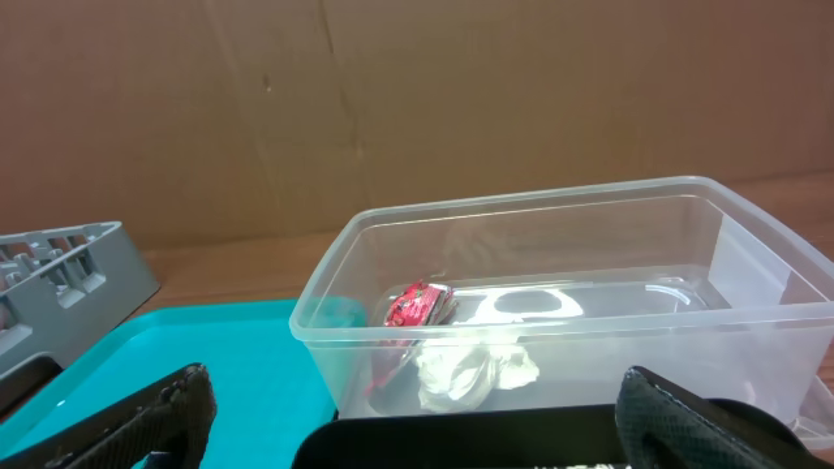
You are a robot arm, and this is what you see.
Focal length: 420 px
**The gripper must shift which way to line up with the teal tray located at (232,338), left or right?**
left

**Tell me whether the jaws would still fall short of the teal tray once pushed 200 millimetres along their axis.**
yes

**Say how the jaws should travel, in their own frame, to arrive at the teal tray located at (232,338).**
left by 192 millimetres, down by 213 millimetres and forward by 284 millimetres

